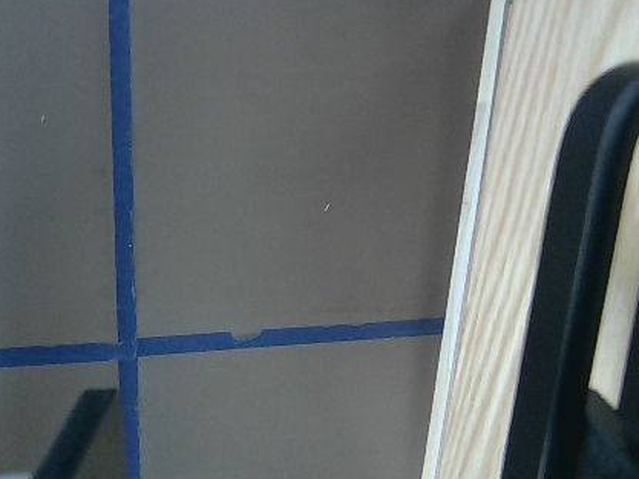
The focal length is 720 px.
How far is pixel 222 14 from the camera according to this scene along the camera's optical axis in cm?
34.8

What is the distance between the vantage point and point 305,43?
1.187ft

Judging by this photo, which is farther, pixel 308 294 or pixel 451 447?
pixel 308 294

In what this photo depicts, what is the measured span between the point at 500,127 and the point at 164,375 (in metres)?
0.214

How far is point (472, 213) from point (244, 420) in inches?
6.57

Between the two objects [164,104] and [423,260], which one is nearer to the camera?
[164,104]

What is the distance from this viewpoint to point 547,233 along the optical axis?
0.414ft

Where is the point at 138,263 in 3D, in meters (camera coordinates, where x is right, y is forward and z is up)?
(-0.091, 0.357, -0.012)

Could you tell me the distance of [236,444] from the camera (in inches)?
15.29

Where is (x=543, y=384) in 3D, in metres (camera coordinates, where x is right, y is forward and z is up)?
(0.038, 0.126, -0.025)

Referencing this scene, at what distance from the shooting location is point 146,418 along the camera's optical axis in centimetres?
37.2

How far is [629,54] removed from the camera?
0.196 m

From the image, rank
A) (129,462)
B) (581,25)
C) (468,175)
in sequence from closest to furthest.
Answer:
(581,25) → (129,462) → (468,175)

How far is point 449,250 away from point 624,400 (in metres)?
0.257

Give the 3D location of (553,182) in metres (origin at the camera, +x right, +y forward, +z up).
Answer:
(0.040, 0.125, 0.010)

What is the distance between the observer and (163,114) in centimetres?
34.8

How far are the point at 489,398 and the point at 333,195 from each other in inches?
6.14

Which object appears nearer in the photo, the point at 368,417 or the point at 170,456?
the point at 170,456

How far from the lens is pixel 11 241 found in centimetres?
33.8

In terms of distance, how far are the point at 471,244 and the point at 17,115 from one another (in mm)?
240

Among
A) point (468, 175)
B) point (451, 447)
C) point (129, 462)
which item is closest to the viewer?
point (451, 447)

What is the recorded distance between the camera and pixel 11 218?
336 millimetres

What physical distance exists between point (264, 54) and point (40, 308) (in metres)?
0.168
